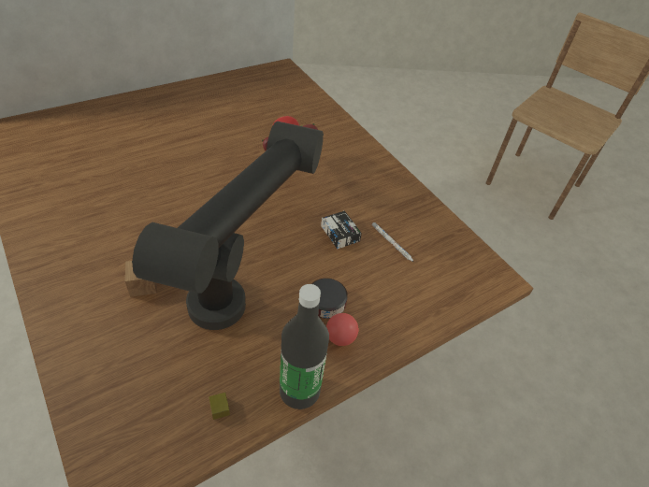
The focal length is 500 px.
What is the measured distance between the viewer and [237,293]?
1031mm

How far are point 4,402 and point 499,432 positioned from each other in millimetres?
1751

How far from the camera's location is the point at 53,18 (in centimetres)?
130.9

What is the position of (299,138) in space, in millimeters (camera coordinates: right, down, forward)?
(-49, -208, 994)

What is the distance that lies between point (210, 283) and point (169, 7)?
0.938 m

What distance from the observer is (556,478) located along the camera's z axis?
1738 millimetres

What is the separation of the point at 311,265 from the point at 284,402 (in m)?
0.330

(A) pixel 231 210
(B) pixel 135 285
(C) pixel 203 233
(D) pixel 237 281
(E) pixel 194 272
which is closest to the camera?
(E) pixel 194 272

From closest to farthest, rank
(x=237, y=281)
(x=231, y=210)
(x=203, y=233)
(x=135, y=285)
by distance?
(x=203, y=233), (x=231, y=210), (x=135, y=285), (x=237, y=281)

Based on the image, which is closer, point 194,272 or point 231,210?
point 194,272

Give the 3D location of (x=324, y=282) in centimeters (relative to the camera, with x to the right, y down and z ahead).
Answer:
(0.1, 8.3, 106.9)

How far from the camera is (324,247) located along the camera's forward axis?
1185 mm

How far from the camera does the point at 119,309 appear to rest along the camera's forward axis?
102.4cm

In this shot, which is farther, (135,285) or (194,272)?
(135,285)

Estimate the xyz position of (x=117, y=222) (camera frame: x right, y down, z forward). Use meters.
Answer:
(-0.484, -0.050, 1.183)

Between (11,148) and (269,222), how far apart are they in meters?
0.719

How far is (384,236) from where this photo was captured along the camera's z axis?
3.987 ft

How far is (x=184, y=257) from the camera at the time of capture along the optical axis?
726 mm

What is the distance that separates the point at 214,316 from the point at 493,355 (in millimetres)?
1428

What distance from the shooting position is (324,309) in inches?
40.39

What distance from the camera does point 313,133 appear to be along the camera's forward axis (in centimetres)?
100.3

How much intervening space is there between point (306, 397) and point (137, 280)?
0.415 metres

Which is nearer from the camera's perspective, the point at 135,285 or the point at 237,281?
the point at 135,285
